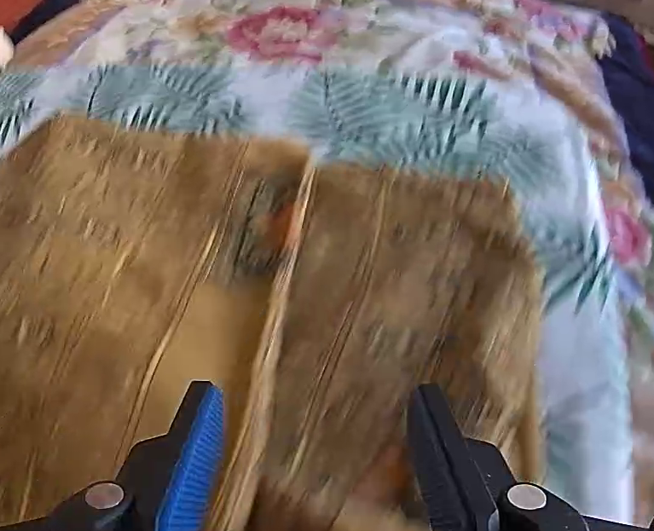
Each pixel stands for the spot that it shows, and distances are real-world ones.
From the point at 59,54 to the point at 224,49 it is 36.4 cm.
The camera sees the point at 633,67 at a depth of 102.2 cm.
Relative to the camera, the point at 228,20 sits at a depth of 112.9 cm.
